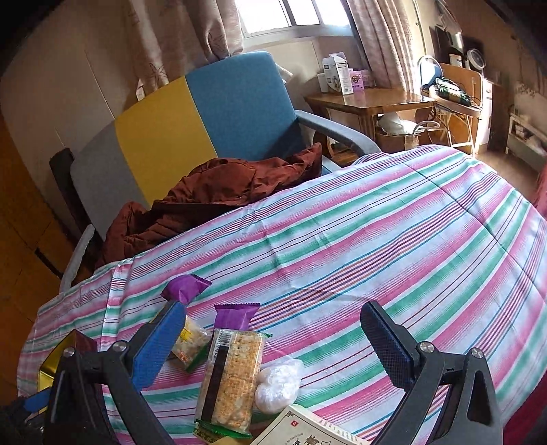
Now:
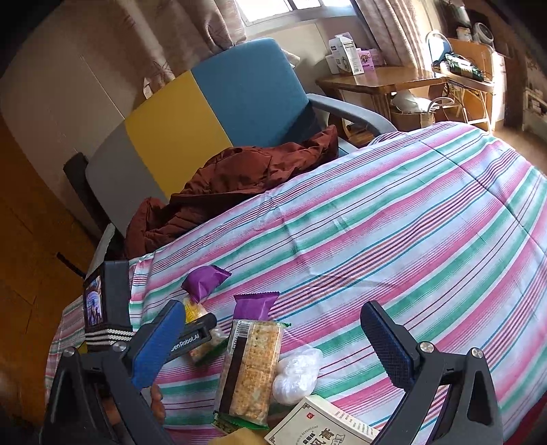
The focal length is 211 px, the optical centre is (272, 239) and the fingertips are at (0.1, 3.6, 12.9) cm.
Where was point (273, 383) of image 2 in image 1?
[256, 392]
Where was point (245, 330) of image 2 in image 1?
[227, 339]
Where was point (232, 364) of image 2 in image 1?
[214, 373]
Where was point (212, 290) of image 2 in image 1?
[192, 299]
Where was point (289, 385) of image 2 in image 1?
[273, 394]
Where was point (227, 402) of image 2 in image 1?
[209, 411]
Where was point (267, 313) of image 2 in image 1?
[247, 324]
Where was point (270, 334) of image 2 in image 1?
[252, 344]
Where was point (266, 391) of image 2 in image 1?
[248, 400]
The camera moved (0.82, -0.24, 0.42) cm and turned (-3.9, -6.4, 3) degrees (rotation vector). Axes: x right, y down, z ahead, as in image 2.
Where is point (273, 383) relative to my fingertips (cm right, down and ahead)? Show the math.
Match in image 1: (256, 392)
Lens distortion: too large to triangulate
Depth by eye ~ 14.5 cm
Right of the camera ~ 0.1 cm
Down from the camera ~ 11.9 cm
From the fingertips = (right, down, depth) - fingertips = (0.1, 11.9, 14.5) - (0.1, 3.6, 12.9) = (0.0, 8.3, 1.6) cm
Between the fingers? no
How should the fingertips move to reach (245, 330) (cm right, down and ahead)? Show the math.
Match in image 1: (227, 339)
Lens distortion: too large to triangulate
Depth by eye ~ 18.7 cm
Right of the camera ~ -2.6 cm
Down from the camera ~ 8.6 cm
From the fingertips = (right, down, depth) - fingertips = (-2.6, 8.6, 18.7) - (0.1, 3.6, 12.9) = (-2.7, 5.0, 5.8) cm
Between the fingers? no
